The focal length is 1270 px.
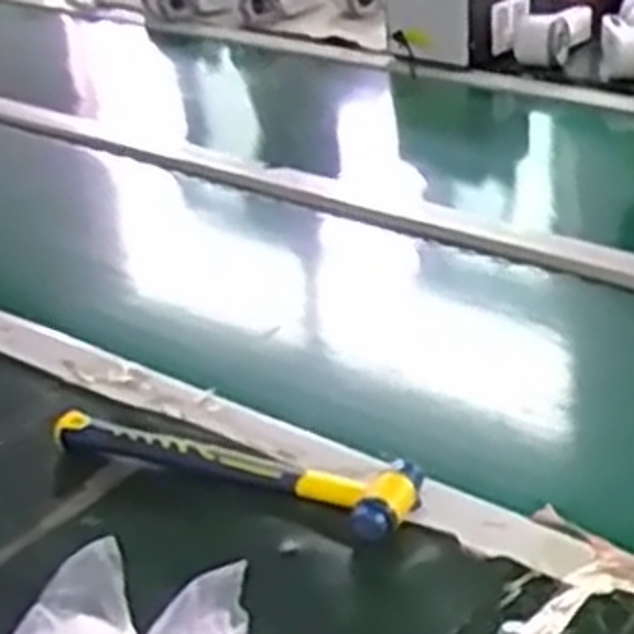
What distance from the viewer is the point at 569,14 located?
1.519 meters

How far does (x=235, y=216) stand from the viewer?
270.9 centimetres

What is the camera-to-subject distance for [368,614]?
0.683 metres

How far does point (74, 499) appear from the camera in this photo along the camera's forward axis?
79.7 centimetres

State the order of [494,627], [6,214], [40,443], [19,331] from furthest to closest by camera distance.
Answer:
[6,214], [19,331], [40,443], [494,627]

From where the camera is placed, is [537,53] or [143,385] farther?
[537,53]

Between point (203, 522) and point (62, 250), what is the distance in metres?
0.996

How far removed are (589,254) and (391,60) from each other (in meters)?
0.631

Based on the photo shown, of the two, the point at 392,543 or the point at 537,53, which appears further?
the point at 537,53

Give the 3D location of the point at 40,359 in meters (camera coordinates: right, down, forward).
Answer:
(-0.204, 0.031, 0.961)

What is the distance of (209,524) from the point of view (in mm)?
746

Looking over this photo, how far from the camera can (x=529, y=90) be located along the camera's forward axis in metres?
1.426

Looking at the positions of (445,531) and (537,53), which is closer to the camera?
(445,531)

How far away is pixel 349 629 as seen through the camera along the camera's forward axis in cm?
67.4

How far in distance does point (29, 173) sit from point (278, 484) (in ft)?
3.063

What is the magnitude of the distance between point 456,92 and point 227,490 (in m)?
0.836

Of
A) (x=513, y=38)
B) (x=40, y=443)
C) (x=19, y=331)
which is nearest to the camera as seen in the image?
(x=40, y=443)

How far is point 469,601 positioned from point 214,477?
18.5 centimetres

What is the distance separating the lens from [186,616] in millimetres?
570

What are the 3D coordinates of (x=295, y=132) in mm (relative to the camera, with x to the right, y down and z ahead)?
(-34, -291, 2001)

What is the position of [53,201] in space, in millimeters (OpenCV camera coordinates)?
(-330, -146, 1625)

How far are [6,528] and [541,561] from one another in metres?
0.317

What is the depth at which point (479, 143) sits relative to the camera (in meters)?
1.549
